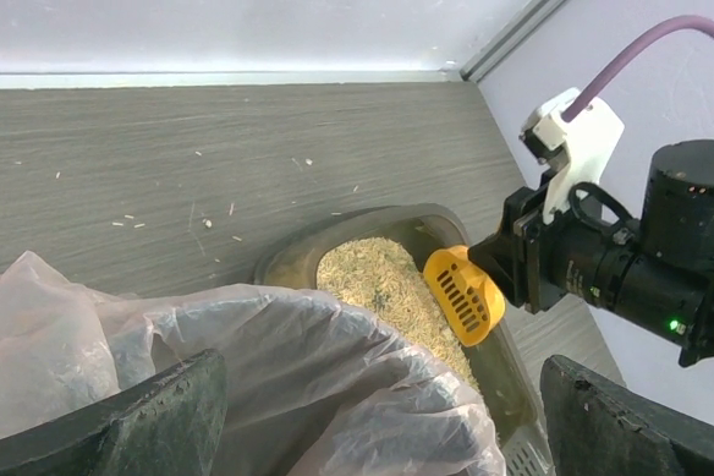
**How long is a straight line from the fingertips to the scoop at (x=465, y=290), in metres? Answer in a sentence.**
The separation between the fingertips and the scoop at (x=465, y=290) measures 0.349 metres.

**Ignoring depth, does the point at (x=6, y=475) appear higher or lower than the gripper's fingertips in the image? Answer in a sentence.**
The point at (x=6, y=475) is lower in the image.

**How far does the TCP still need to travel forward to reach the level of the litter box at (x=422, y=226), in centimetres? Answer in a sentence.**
The gripper's remaining advance to be level with the litter box at (x=422, y=226) is 34.2 centimetres.

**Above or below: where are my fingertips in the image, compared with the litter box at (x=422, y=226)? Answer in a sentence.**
The fingertips appear below the litter box at (x=422, y=226) in the image.

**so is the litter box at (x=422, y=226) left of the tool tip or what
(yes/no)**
no

